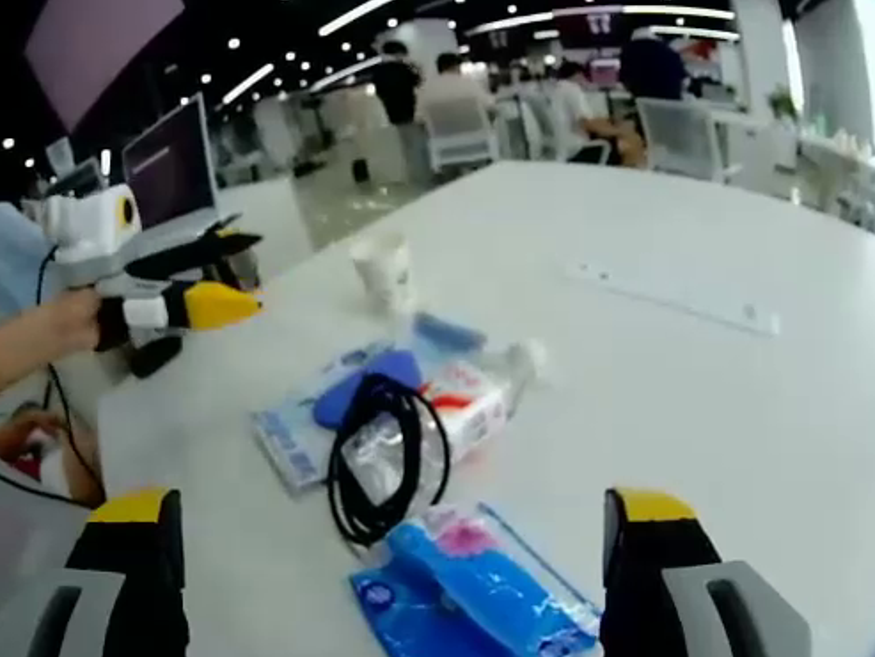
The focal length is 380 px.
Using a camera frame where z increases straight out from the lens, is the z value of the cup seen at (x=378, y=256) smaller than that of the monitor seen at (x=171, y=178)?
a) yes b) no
a

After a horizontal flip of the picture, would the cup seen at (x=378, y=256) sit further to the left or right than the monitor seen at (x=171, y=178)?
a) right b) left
b

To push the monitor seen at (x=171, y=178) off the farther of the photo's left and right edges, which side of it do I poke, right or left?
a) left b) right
a

